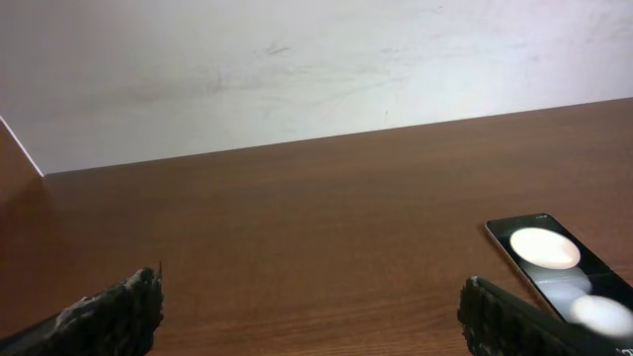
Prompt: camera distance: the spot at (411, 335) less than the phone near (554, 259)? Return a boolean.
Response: true

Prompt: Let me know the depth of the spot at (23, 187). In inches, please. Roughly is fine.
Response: That's 24 in.

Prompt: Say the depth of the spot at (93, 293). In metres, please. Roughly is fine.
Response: It's about 0.35 m away.

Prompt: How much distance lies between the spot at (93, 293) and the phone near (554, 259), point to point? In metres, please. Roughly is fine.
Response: ~0.48 m

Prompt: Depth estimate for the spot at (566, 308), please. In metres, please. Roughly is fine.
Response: Maybe 0.26 m.

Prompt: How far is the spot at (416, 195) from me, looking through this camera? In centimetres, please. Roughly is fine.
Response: Around 43 cm.

